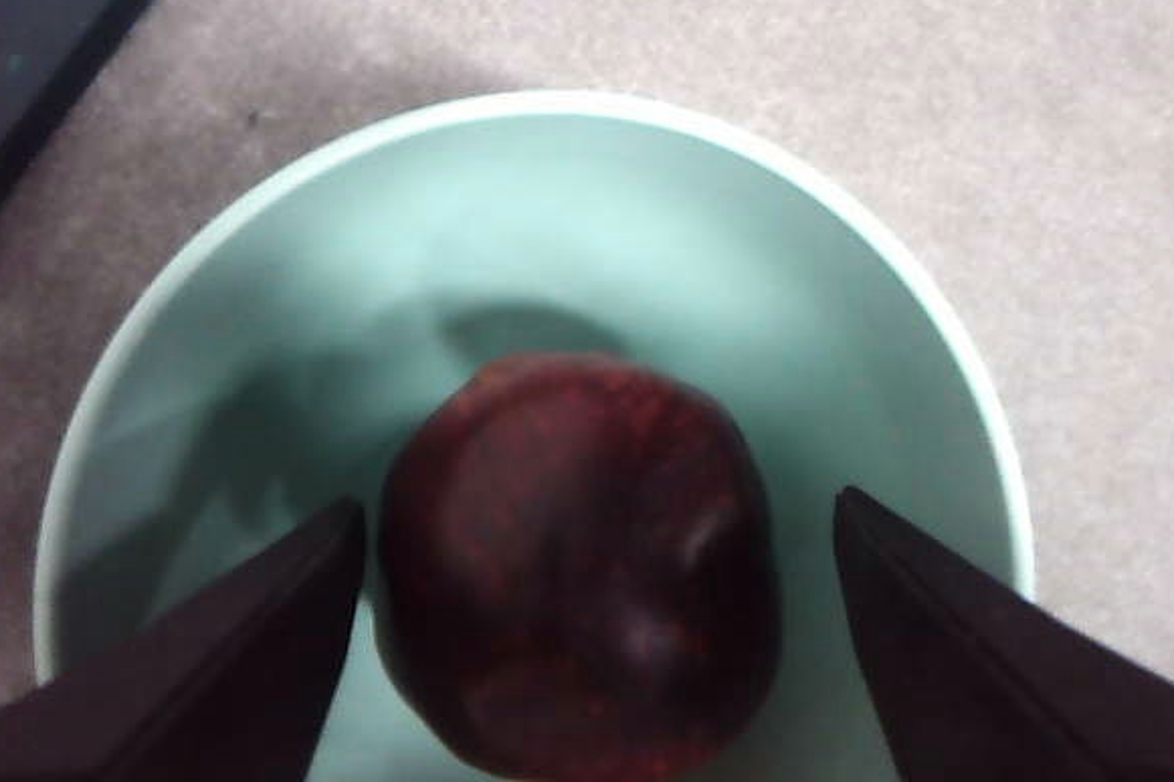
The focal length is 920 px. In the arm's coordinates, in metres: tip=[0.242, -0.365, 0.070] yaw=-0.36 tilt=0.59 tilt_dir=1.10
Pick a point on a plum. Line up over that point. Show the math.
Plum: pixel (578, 570)
Where the gripper would land: (610, 518)
Error right in the image ≈ -0.005 m
Error up in the image ≈ -0.005 m
Image right, in the arm's axes = (cos(yaw), sin(yaw)) = (cos(-0.36), sin(-0.36)) = (0.936, -0.352)
Image up, in the arm's axes = (-sin(yaw), cos(yaw)) = (0.352, 0.936)
Move = error right × image right + error up × image up = -0.005 × (0.936, -0.352) + (-0.005) × (0.352, 0.936) = (-0.006, -0.003) m
Target = tip + move = (0.242, -0.365) + (-0.006, -0.003) = (0.236, -0.368) m
Length of the move = √((-0.006)² + (-0.003)²) = 0.007 m
Lined up already (within 0.02 m)? 0.007 < 0.02, so yes
